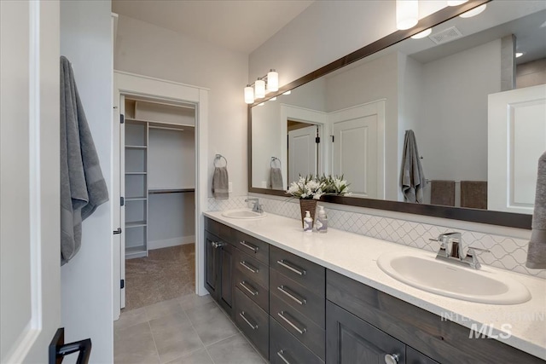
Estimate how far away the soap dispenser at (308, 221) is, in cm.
174.6
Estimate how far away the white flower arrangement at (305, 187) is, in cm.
182.9
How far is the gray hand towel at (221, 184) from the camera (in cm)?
263.5
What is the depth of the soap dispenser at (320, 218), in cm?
172.2
